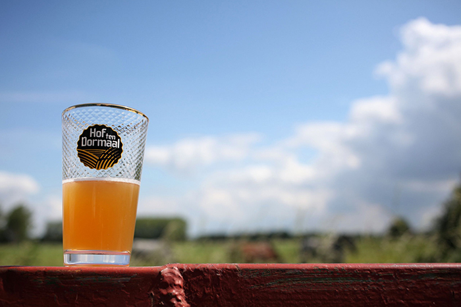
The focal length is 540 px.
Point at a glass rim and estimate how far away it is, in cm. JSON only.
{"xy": [107, 105], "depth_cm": 51.5}
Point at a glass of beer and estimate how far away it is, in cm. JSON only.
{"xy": [101, 182], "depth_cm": 51.0}
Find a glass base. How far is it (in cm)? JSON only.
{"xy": [96, 258], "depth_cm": 49.2}
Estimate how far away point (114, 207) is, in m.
0.508
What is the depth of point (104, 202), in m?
0.507
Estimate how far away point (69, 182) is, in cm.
52.2
